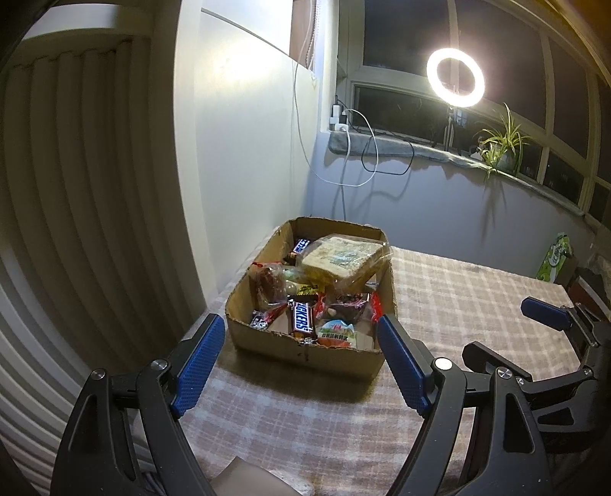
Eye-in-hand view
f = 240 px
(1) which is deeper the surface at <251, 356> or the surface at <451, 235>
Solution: surface at <451, 235>
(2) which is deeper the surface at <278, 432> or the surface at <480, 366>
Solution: surface at <278, 432>
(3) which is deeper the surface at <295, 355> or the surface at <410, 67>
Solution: surface at <410, 67>
